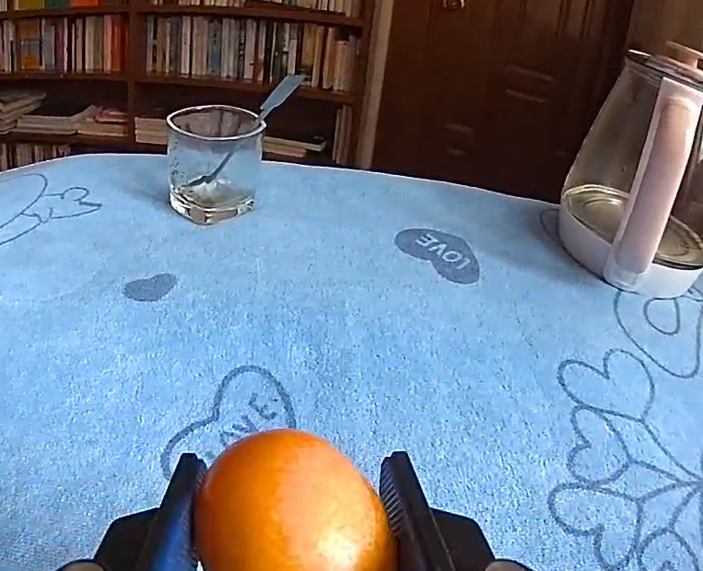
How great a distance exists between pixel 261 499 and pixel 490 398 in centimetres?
22.0

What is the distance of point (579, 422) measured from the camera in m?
0.281

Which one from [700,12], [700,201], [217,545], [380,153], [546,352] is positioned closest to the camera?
[217,545]

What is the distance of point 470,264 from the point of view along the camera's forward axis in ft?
1.366

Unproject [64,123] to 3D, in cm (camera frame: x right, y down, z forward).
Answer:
(-108.2, -63.9, 191.1)

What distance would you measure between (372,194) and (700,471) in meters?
0.348

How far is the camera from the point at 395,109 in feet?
6.414

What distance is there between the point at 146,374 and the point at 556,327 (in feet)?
0.833

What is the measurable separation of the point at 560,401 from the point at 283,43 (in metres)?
1.713

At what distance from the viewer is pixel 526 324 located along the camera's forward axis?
1.158 feet

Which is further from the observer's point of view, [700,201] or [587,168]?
[587,168]

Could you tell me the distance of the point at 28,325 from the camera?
10.72 inches

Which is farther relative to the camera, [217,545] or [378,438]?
[378,438]

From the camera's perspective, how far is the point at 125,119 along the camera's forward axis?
6.250ft

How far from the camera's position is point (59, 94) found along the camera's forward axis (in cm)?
196.7

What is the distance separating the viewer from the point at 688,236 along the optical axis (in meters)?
0.408

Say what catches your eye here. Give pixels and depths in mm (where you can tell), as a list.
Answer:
- spoon (281, 95): 373 mm
- glass kettle (645, 176)

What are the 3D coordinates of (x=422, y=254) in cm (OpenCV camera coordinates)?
(5.3, -2.3, 41.8)
